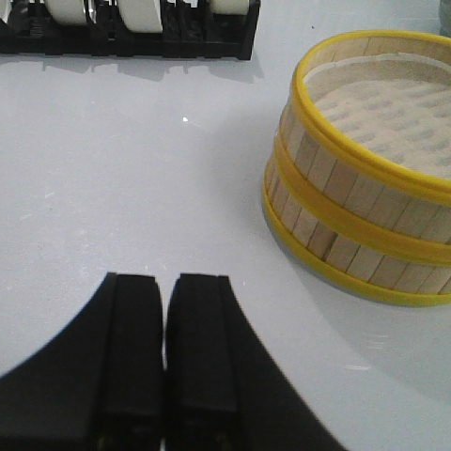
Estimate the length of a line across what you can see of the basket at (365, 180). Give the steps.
Physical size ≈ 23.9 cm
Edge pixels: (364, 31), (364, 294)
Size in the image = 294 - 31 = 263 px
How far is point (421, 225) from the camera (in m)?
0.313
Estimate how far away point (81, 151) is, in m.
0.483
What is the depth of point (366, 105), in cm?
40.7
